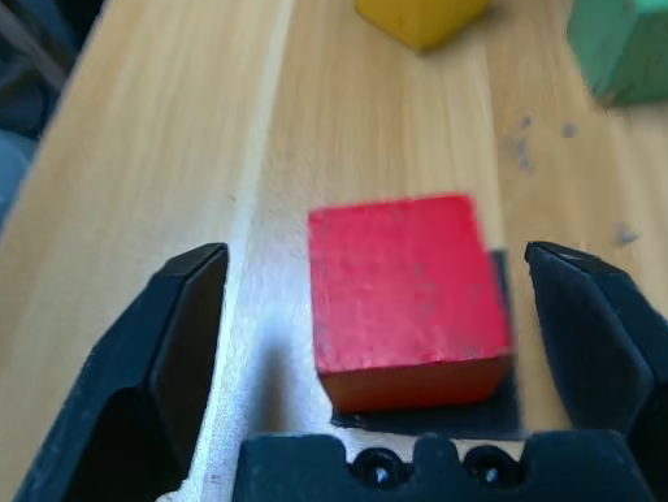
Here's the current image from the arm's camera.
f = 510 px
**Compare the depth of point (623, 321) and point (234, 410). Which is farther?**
Of point (623, 321) and point (234, 410), the one sitting further away is point (234, 410).

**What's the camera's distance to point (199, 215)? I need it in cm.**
Looking through the camera, point (199, 215) is about 16.7cm away.

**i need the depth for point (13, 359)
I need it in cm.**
The camera's distance to point (13, 359) comes out to 14.6cm.

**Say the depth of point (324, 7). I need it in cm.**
From where the picture was taken, point (324, 7) is about 21.7cm away.

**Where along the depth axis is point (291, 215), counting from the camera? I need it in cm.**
The distance between the lens and point (291, 215) is 16.4cm.

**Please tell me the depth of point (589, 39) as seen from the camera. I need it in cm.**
The estimated depth of point (589, 39) from the camera is 17.3cm.

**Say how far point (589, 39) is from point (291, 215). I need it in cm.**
Point (589, 39) and point (291, 215) are 11.8cm apart.

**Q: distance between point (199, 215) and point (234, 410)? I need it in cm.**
A straight line from point (199, 215) to point (234, 410) would be 6.6cm long.

